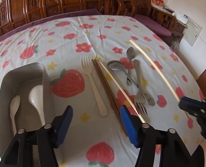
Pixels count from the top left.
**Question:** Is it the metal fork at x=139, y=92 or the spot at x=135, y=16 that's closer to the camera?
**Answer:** The metal fork at x=139, y=92

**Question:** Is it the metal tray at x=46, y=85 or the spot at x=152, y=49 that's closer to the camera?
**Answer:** The metal tray at x=46, y=85

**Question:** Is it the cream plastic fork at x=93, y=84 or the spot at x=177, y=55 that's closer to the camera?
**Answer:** The cream plastic fork at x=93, y=84

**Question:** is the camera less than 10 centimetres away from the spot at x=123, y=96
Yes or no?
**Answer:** No

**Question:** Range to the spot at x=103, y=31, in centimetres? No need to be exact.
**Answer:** Approx. 37 centimetres

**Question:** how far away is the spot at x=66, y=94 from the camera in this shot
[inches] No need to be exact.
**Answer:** Approx. 8 inches

